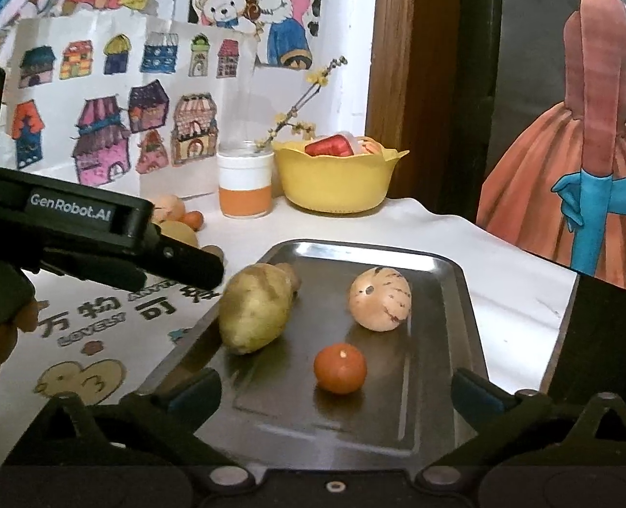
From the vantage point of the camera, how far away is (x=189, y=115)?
47.4cm

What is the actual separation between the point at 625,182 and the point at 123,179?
89.1 cm

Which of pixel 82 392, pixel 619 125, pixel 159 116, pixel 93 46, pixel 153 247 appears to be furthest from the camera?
pixel 619 125

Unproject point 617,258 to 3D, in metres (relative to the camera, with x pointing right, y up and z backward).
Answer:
(0.649, 0.007, -0.575)

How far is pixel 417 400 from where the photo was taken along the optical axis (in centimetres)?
21.0

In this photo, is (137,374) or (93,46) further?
(93,46)

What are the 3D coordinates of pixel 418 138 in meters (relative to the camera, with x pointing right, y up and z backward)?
(0.204, 0.233, -0.675)

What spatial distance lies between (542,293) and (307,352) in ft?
0.95

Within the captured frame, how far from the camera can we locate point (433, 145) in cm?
73.0

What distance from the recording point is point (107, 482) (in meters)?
0.04

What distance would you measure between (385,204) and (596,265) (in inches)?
19.61

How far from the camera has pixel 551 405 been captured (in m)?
0.07

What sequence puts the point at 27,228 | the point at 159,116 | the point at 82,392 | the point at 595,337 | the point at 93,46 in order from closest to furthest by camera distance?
the point at 27,228 → the point at 82,392 → the point at 93,46 → the point at 159,116 → the point at 595,337

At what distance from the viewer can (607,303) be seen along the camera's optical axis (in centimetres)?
60.8

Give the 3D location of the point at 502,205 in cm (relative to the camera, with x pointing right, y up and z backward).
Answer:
(42.5, 11.8, -74.0)

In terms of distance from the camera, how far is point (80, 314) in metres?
0.28

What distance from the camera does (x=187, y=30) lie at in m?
0.42

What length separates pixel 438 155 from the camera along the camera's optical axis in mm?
763

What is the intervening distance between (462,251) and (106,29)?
55.3 cm

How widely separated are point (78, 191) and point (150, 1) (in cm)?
43.1

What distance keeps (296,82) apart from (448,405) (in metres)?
0.58

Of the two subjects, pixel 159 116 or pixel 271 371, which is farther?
pixel 159 116
